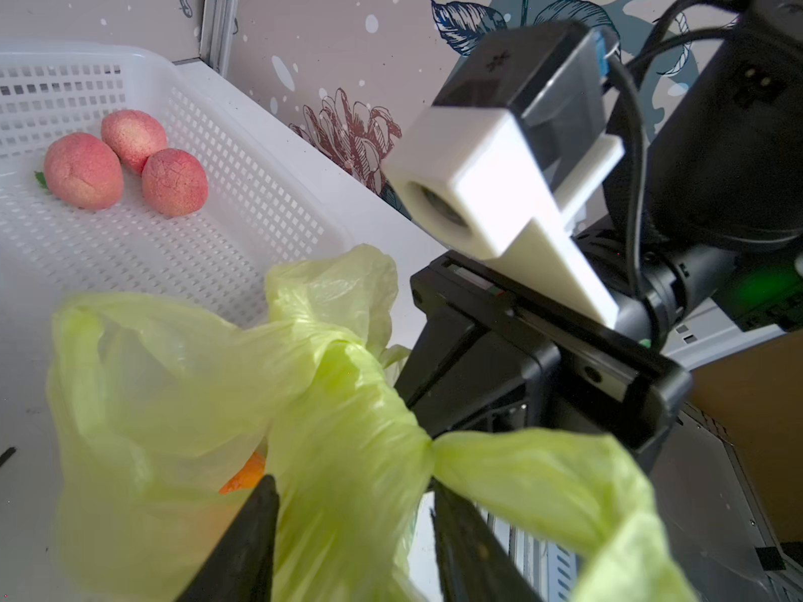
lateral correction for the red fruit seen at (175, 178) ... left
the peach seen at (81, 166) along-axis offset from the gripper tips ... 27 centimetres
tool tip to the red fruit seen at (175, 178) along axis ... 31 centimetres
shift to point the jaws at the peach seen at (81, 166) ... left by 26 centimetres, then up by 5 centimetres
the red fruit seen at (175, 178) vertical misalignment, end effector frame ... up by 3 centimetres
